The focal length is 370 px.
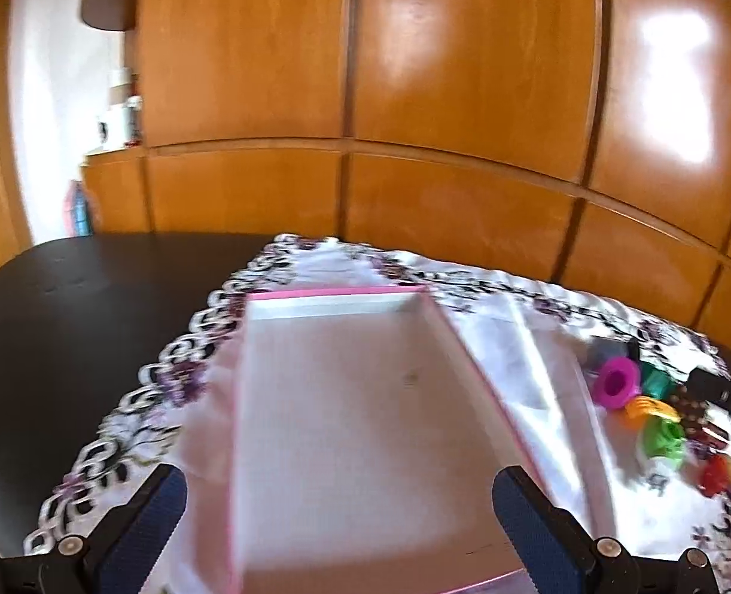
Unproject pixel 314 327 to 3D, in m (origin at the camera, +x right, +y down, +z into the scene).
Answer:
(-0.050, 0.029, 0.355)

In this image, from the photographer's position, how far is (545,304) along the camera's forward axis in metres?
0.463

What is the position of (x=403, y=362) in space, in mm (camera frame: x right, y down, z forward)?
(34, 57, 320)

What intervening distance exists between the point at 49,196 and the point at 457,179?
1660 millimetres

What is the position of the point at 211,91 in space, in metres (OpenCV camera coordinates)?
(-0.237, -0.347, 0.496)

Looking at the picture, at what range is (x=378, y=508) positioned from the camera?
0.196 metres

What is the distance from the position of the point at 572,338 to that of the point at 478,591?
338mm

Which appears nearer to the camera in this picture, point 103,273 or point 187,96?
point 103,273

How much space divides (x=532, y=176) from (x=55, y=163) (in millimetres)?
1672

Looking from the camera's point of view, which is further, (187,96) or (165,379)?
(187,96)

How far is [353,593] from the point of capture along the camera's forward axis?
147mm

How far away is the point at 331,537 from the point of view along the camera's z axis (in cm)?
17.6

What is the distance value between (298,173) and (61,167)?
1.289m

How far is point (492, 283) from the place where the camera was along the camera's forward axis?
1.606ft

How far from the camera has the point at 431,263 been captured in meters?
0.526

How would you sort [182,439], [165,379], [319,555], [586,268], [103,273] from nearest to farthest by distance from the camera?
1. [319,555]
2. [182,439]
3. [165,379]
4. [103,273]
5. [586,268]

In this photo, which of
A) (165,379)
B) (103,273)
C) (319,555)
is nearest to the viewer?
(319,555)

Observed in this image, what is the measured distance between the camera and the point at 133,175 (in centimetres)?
58.1

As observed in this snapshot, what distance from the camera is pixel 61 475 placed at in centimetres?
17.8

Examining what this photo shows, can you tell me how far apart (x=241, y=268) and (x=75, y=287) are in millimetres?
272

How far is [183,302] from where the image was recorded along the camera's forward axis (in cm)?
39.2

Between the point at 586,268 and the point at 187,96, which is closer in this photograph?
the point at 187,96

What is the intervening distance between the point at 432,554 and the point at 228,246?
0.499m
